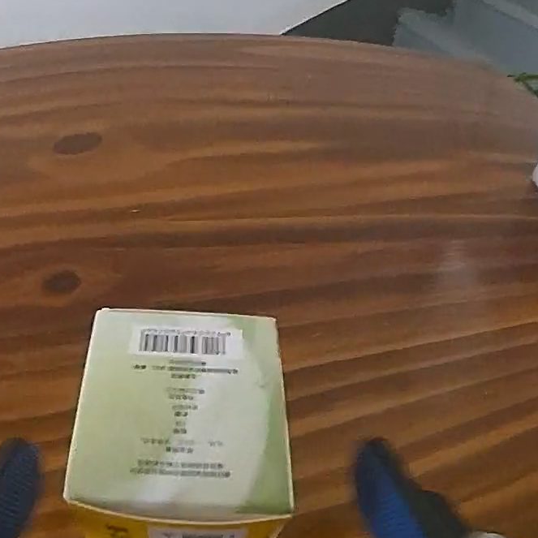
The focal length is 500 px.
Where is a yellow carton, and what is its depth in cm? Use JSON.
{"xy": [181, 462], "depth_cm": 9.4}
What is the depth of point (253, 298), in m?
0.187
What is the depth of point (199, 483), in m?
0.092
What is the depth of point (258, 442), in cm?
9.8
